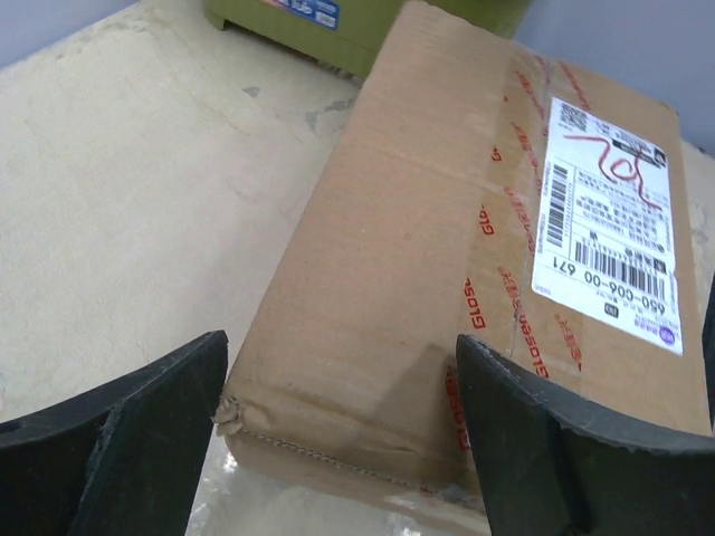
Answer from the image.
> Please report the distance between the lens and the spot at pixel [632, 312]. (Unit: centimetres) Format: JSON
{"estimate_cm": 18.8}
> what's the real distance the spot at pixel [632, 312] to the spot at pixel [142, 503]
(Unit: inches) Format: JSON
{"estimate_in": 7.6}
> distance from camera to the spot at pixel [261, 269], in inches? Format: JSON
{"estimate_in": 14.4}
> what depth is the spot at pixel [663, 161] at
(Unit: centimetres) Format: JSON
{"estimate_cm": 24.1}
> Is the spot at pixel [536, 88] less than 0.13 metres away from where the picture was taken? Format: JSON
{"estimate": false}
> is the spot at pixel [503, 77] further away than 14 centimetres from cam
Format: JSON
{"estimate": true}
